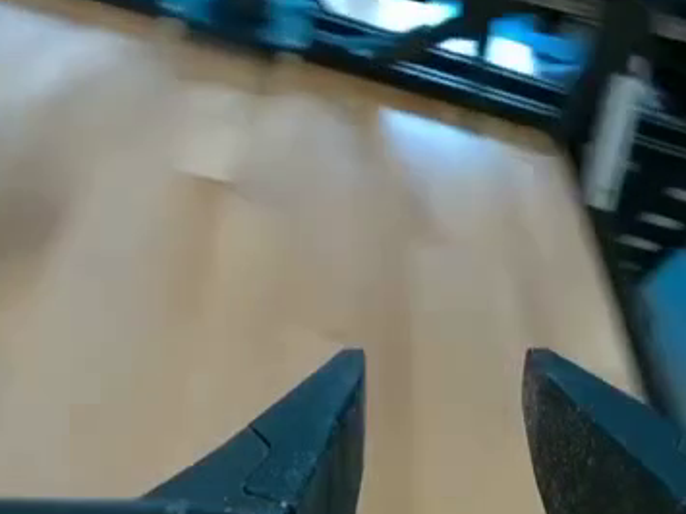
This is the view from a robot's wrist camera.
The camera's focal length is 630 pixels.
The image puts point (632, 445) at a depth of 68 mm.
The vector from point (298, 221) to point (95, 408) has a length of 199 mm.
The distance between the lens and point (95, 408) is 345 mm.
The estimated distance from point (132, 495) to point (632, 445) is 307 mm.
